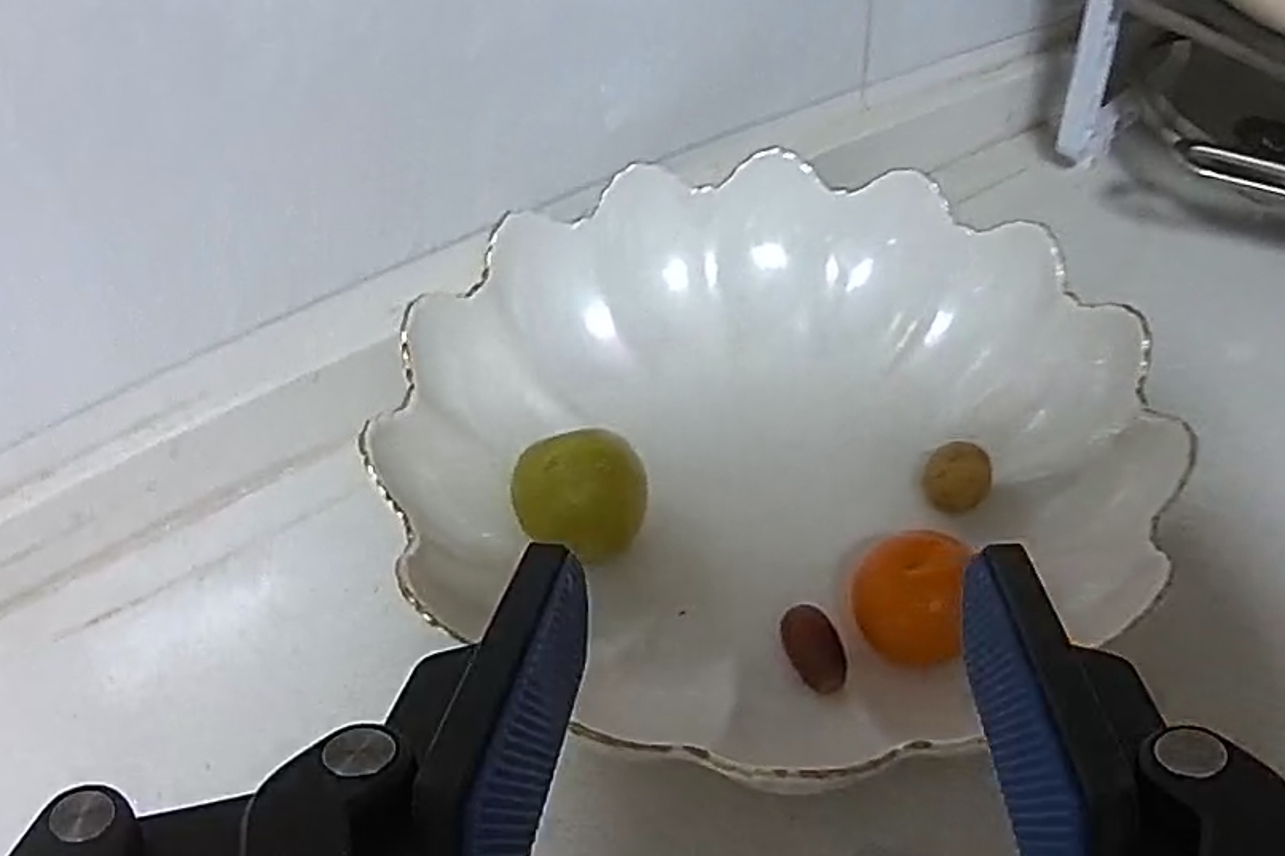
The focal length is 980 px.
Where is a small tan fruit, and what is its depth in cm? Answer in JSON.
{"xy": [957, 475], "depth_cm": 36.1}
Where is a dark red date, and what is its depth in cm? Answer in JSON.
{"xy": [810, 647], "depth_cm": 31.2}
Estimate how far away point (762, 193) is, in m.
0.439
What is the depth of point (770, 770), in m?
0.230
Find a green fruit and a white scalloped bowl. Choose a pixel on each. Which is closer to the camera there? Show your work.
Green fruit: at (577, 488), depth ≈ 32.5 cm
White scalloped bowl: at (785, 273), depth ≈ 43.9 cm
Compare the depths: 32.5 < 43.9
Closer to the camera: green fruit
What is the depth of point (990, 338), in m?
0.408
